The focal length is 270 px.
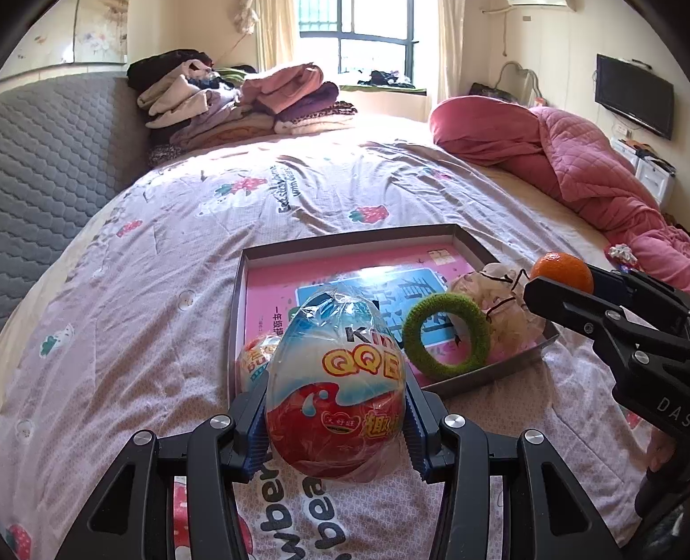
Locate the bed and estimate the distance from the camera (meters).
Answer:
(145, 304), 0.283 meters

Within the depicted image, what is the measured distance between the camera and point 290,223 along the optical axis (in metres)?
0.430

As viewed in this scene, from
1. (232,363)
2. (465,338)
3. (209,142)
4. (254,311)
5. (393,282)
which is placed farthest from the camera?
(209,142)

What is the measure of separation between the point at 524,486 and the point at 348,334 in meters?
0.074

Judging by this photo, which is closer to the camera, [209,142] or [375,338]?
[375,338]

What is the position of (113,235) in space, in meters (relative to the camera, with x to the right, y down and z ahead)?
(-0.486, -0.104, 0.423)

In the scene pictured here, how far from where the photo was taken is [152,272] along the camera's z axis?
0.334m

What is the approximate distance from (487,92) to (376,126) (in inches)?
91.61

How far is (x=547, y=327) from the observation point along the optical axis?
0.740ft

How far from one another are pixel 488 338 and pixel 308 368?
186 millimetres

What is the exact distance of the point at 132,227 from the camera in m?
0.443

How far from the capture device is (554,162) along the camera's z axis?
0.555 m

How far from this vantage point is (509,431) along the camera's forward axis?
17.1 centimetres

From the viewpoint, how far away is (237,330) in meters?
0.245

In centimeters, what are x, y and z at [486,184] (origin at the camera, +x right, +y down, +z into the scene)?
(32.9, -22.8, 55.6)

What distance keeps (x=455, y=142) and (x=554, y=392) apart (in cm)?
82.2

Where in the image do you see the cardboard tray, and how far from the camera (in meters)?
(238, 313), 0.261 meters

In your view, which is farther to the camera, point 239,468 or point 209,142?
point 209,142

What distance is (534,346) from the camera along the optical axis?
0.693 ft

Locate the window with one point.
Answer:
[366, 35]
